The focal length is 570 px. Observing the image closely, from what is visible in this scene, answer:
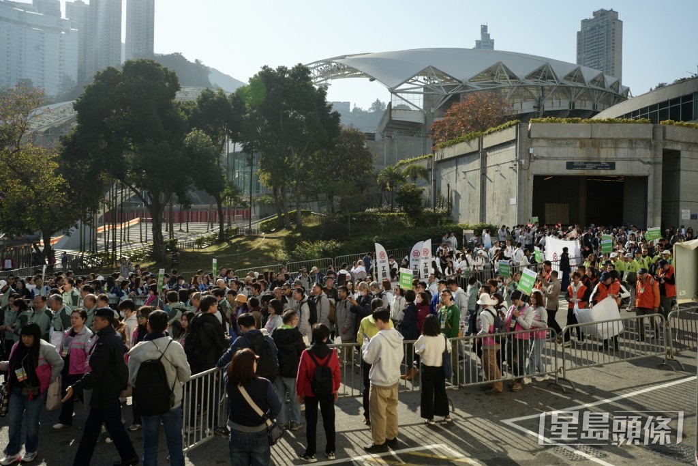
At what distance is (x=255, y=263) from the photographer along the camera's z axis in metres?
34.6

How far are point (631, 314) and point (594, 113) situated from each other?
64364 millimetres

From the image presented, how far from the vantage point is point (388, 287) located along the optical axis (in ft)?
39.7

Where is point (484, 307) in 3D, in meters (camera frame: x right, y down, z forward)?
(2.26, 1.23, 9.54)

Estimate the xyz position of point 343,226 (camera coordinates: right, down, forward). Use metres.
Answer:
(-0.34, -0.41, 38.31)

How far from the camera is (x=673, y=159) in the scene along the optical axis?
3031 cm

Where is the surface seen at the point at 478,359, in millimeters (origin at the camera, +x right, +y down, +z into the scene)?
(2262, 2209, 10062)

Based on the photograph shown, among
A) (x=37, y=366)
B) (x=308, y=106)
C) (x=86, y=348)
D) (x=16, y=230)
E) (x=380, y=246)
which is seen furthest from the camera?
(x=308, y=106)

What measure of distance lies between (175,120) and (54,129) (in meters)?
51.0

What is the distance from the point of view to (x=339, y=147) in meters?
49.1

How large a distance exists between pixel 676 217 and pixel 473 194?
34.8 ft

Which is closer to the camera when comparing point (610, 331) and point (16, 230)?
point (610, 331)

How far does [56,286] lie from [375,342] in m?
10.9

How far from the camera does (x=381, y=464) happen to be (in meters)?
6.60

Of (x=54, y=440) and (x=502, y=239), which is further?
(x=502, y=239)

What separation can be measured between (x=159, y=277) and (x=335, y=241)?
17.6m

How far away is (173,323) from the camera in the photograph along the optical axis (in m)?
8.63

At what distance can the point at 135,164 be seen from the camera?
33844 mm

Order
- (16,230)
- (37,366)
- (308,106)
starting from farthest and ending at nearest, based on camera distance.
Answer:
(308,106) → (16,230) → (37,366)

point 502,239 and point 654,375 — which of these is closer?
point 654,375

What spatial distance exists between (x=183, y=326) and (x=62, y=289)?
697 centimetres

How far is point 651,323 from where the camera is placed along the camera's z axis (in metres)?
11.8

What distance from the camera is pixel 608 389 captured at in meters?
9.23
